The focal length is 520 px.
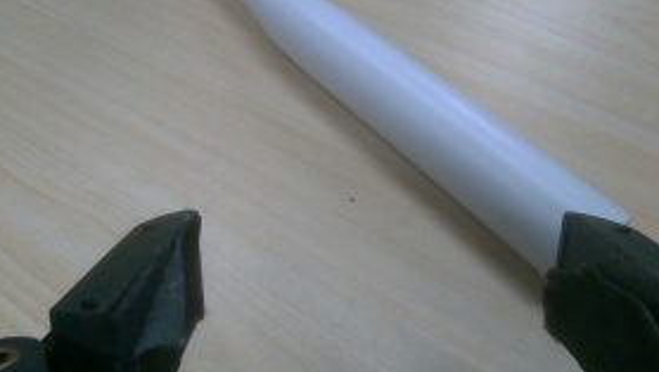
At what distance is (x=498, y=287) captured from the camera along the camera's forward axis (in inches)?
5.78

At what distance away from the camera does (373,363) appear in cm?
13.6

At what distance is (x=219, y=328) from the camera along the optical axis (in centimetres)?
14.3

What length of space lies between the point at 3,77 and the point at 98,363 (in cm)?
18.0

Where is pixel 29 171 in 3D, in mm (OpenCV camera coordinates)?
(-102, -5, 175)

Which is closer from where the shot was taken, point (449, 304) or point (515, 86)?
point (449, 304)

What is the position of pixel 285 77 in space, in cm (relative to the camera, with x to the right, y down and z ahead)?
(-1.7, -4.1, 19.7)

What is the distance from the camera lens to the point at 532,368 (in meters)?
0.134

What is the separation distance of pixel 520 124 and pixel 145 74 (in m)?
0.140

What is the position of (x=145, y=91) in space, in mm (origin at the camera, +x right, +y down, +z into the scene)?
(-69, -35, 194)

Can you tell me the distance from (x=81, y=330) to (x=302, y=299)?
87mm

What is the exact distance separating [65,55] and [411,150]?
144 millimetres

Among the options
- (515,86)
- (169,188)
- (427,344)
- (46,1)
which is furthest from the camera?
(46,1)

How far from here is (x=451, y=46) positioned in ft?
0.666

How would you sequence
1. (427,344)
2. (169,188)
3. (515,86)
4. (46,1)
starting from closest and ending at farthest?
(427,344) → (169,188) → (515,86) → (46,1)

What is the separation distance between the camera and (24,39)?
213 mm

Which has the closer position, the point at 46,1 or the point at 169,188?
the point at 169,188

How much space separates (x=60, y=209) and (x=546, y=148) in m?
0.162

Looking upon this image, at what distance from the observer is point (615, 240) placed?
81 mm

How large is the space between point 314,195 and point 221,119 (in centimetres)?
4.7

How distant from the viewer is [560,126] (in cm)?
17.9

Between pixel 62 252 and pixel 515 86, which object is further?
pixel 515 86

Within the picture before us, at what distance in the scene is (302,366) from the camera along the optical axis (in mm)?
136
